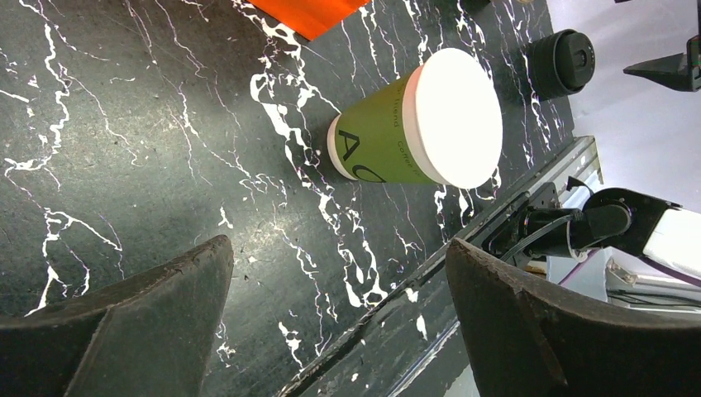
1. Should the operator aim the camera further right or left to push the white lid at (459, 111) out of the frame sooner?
Left
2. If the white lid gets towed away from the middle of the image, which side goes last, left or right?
Left
